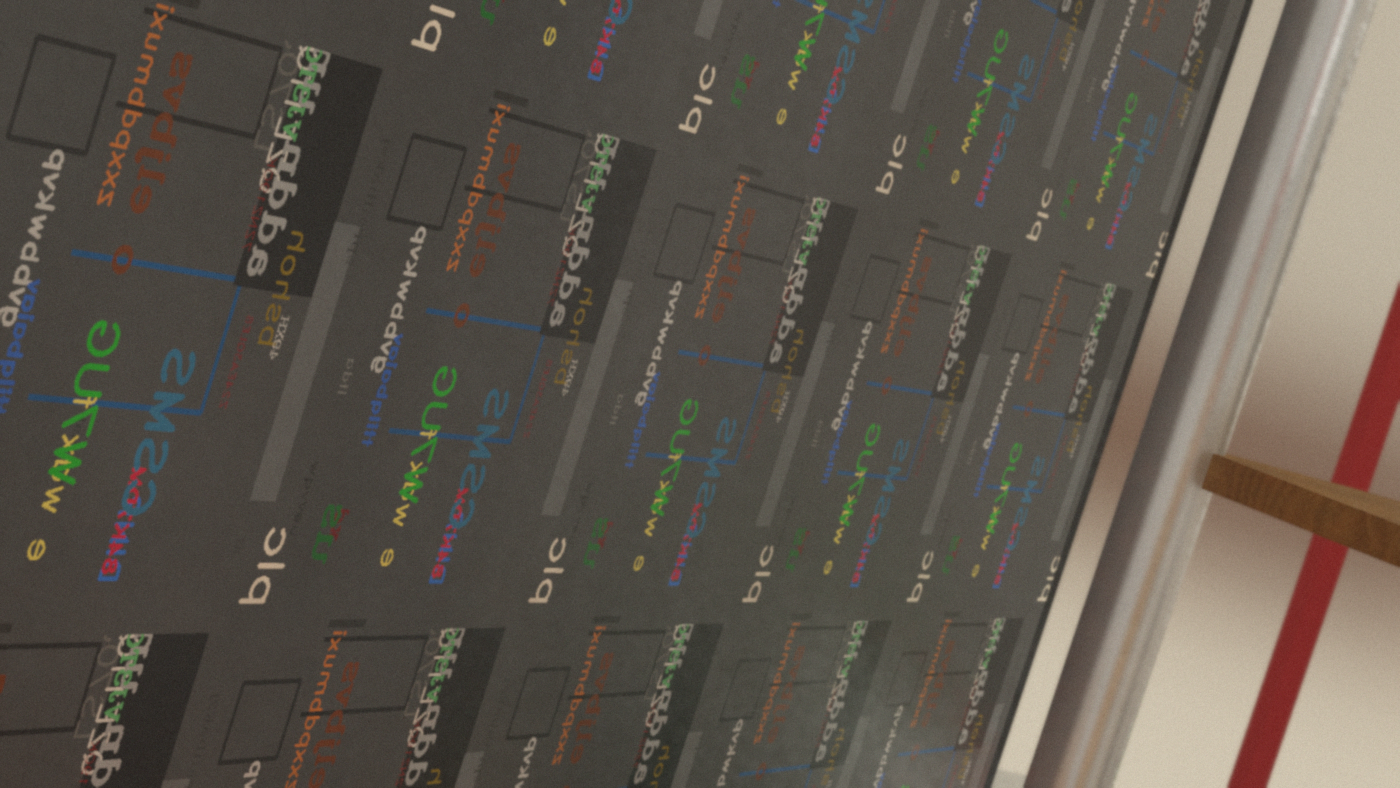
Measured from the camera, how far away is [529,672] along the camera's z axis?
25.50 inches

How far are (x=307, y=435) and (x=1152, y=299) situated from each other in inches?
17.43

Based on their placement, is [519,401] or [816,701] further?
[816,701]

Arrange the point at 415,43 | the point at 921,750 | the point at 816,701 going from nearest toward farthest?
the point at 415,43 < the point at 816,701 < the point at 921,750

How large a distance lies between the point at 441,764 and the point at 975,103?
0.783 feet

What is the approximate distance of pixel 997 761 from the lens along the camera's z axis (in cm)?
94.1

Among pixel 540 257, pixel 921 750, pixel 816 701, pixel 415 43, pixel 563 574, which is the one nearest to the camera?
pixel 415 43

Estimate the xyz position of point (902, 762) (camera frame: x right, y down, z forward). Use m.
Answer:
(0.059, 0.108, 0.866)

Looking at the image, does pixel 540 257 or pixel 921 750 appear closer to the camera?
pixel 540 257

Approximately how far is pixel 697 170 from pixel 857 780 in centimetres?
25.8

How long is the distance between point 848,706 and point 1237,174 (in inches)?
8.71

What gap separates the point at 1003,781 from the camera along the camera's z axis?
5.909 meters

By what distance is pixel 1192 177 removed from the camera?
0.925 metres

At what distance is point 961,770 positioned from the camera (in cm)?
91.3

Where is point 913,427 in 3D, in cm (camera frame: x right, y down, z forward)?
(5.7, 0.9, 79.2)

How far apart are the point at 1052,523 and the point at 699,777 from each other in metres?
0.209

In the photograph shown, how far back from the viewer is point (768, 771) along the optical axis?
781 millimetres

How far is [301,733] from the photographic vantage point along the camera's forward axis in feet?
1.885

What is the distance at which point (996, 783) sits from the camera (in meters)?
5.864

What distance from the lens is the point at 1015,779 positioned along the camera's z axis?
5.971 metres

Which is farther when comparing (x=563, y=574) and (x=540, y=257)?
(x=563, y=574)

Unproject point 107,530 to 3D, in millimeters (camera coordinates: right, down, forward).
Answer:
(-100, 23, 500)

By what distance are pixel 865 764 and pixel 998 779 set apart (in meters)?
5.145
